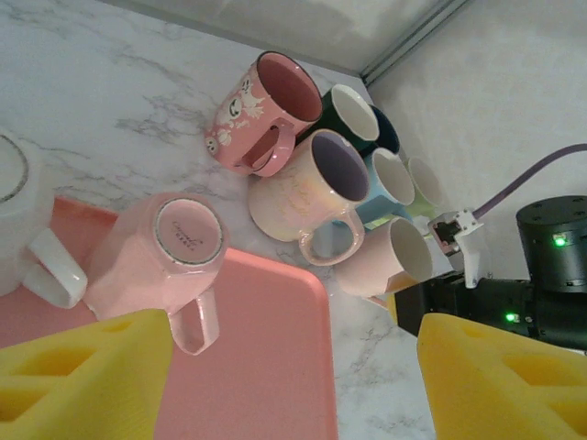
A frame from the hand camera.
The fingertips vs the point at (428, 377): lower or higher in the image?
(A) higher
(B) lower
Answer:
A
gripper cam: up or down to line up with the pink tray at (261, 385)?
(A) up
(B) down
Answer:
B
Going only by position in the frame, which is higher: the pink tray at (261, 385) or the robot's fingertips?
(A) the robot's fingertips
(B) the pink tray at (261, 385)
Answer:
A
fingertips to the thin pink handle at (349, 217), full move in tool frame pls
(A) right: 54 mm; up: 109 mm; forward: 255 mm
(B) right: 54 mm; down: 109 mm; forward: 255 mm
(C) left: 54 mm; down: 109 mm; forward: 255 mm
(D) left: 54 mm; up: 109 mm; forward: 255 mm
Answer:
B
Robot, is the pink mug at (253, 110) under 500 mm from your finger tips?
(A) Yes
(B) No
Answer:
A
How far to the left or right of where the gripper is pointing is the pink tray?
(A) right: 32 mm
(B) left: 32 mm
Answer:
B
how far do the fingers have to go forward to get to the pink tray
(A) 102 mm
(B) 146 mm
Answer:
B
